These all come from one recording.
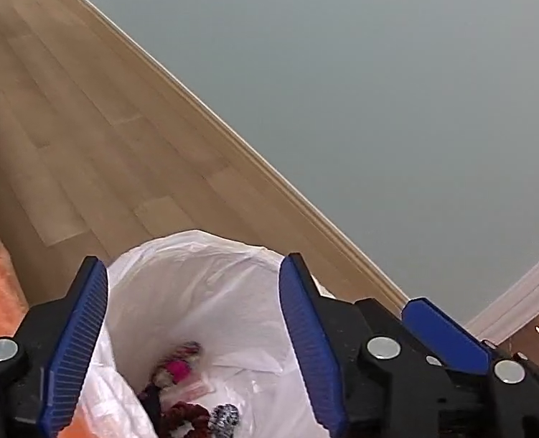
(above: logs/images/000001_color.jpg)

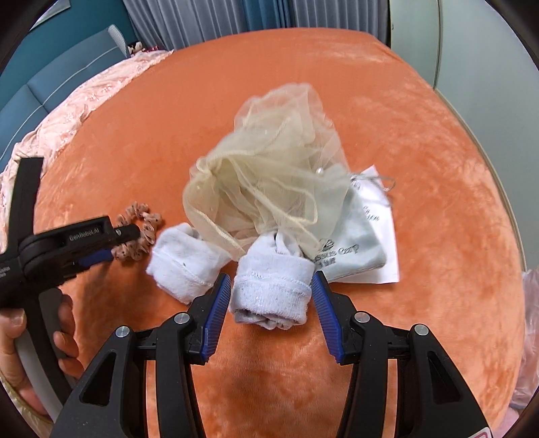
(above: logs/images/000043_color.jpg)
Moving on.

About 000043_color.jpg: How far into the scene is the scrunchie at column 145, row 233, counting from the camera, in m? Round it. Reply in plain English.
The estimated depth of the scrunchie at column 145, row 233 from the camera is 0.20 m.
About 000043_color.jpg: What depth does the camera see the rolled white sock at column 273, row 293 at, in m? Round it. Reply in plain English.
The rolled white sock at column 273, row 293 appears at a camera distance of 0.12 m.
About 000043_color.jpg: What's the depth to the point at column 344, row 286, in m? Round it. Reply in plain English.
From where the picture was taken, the point at column 344, row 286 is about 0.15 m away.
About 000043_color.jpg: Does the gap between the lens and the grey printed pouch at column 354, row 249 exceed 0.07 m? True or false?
True.
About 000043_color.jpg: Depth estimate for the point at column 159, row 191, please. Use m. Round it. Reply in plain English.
The depth of the point at column 159, row 191 is 0.24 m.
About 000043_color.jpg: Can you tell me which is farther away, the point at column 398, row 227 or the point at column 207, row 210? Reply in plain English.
Of the pair the point at column 398, row 227 and the point at column 207, row 210, the one farther out is the point at column 398, row 227.
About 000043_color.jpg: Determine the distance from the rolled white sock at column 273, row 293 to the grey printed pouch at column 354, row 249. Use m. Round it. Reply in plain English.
The rolled white sock at column 273, row 293 and the grey printed pouch at column 354, row 249 sit about 0.06 m from each other.
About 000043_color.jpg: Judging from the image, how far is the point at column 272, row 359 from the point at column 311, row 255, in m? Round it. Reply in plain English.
From the point at column 272, row 359 to the point at column 311, row 255 it is 0.08 m.
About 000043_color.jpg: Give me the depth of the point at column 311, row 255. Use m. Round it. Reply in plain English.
The z-distance from the camera to the point at column 311, row 255 is 0.13 m.
